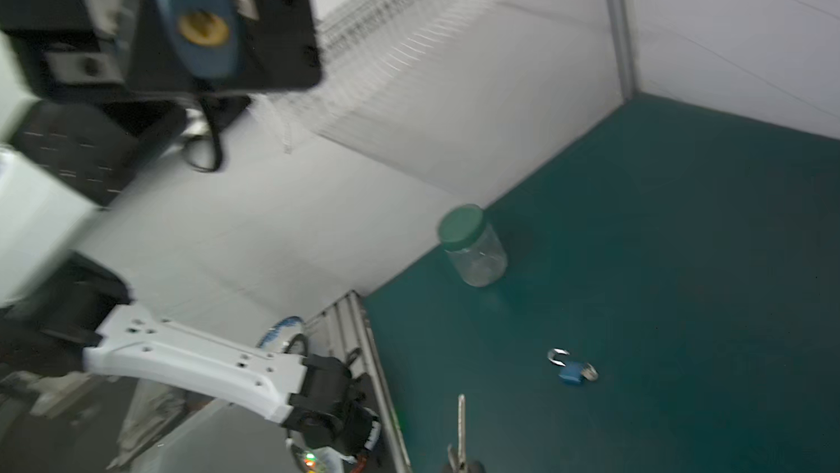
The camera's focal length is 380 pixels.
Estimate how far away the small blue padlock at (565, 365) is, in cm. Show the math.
True size ≈ 6.0 cm
Edge pixels: (548, 356), (590, 380)
Size in the image = √((590 - 548)² + (380 - 356)²) = 48 px
Distance from the camera = focal length · true size / size in the image = 380 · 6.0 / 48 = 47.5 cm
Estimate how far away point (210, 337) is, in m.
0.423
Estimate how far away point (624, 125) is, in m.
0.761
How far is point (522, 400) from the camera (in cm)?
48.4
